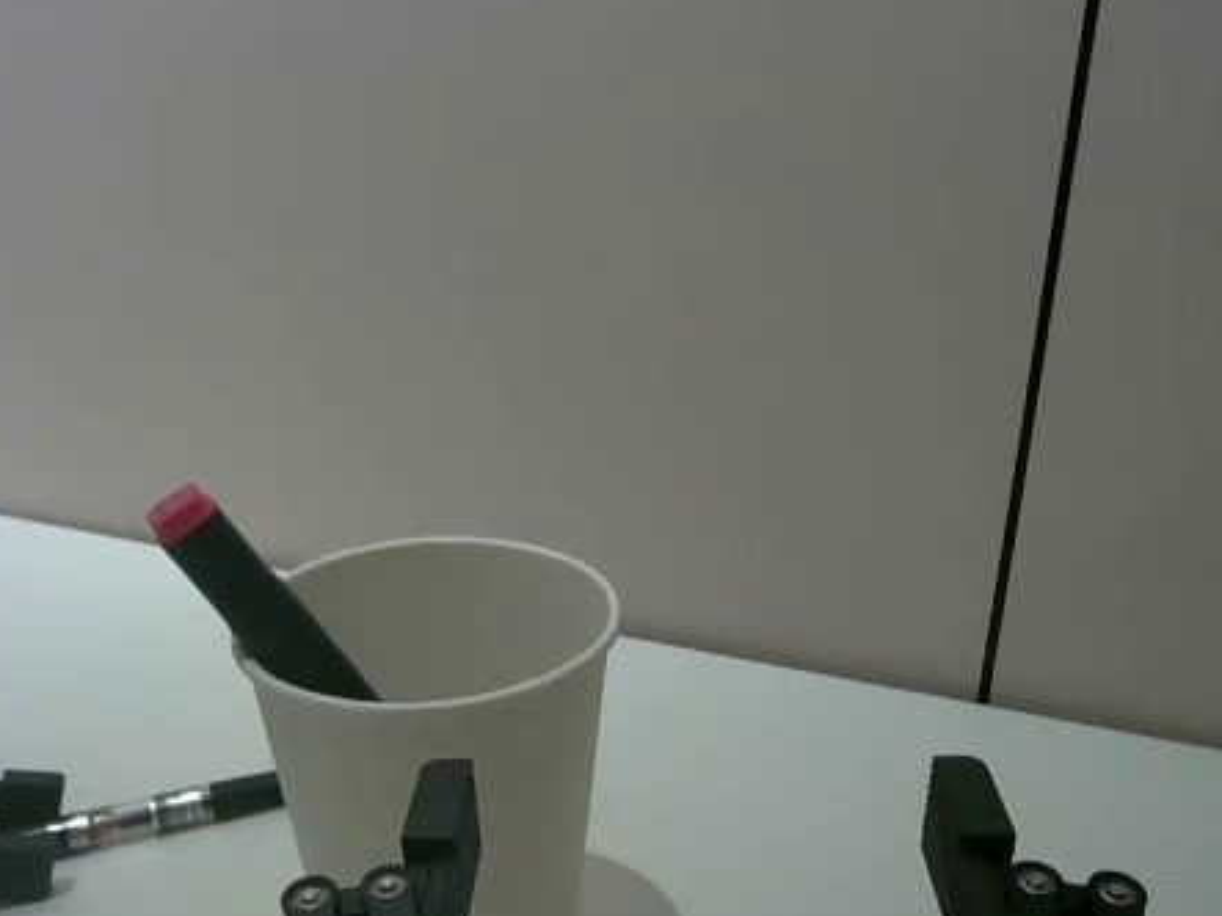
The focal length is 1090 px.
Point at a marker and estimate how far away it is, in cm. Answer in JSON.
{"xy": [263, 613], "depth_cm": 22.8}
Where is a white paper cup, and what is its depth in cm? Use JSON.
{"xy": [478, 635], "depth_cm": 29.7}
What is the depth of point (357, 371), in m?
0.49
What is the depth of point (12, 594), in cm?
51.2
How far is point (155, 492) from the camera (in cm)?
55.9
